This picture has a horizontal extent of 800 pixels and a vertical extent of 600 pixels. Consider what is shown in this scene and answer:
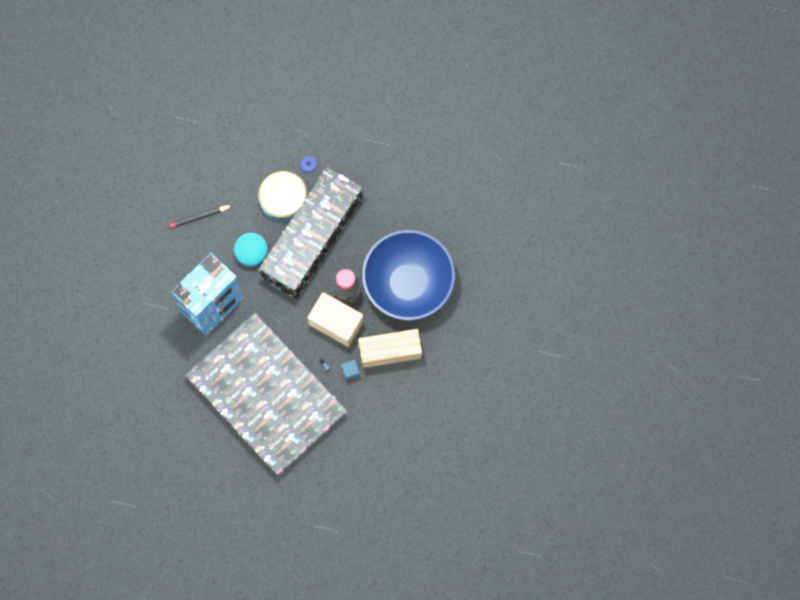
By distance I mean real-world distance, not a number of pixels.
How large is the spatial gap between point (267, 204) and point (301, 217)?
0.258 ft

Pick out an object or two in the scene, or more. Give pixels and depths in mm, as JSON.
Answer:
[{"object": "box", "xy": [335, 319], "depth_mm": 2770}, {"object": "bowl", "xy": [408, 274], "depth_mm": 2844}]

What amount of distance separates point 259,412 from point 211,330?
17.4cm

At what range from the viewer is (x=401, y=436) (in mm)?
2782

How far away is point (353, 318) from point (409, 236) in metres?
0.178

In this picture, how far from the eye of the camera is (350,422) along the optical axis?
2.787 meters

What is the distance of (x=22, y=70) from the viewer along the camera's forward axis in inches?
115.25

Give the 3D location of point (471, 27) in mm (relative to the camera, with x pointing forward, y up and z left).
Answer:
(2956, 497, -130)

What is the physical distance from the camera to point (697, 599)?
8.938 ft

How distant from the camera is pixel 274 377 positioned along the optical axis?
277.6cm

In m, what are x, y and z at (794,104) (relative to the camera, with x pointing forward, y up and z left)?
(2.929, 0.353, -0.713)

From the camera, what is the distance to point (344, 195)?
9.209ft

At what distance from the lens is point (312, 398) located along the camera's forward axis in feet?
9.084

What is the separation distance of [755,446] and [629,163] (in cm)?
54.7

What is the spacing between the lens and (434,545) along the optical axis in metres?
2.740
